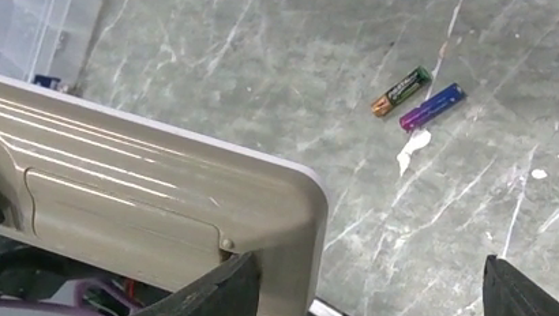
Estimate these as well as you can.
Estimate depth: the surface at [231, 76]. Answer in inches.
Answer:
About 18.9in.
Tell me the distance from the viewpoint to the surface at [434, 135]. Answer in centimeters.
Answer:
About 36.0cm.
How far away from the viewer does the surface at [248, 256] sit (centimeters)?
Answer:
About 14.6cm.
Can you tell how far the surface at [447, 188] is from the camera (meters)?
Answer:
About 0.350m.
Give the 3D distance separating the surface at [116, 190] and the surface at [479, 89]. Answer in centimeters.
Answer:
About 24.8cm.
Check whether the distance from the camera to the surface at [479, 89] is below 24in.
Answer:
Yes.
